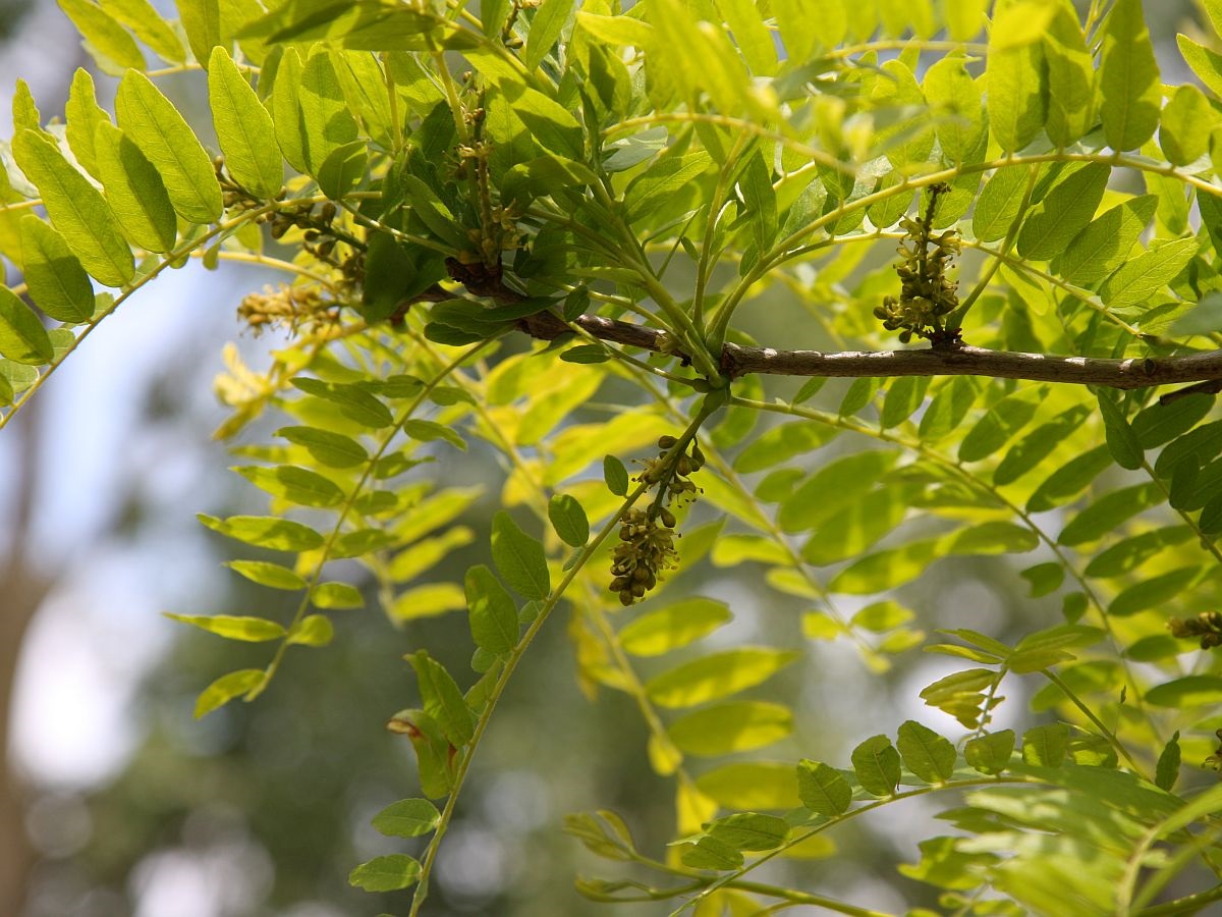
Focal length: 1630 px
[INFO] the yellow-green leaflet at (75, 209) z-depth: 26.1 cm
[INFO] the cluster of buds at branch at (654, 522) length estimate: 2.9 cm
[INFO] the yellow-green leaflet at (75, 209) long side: 2.9 cm
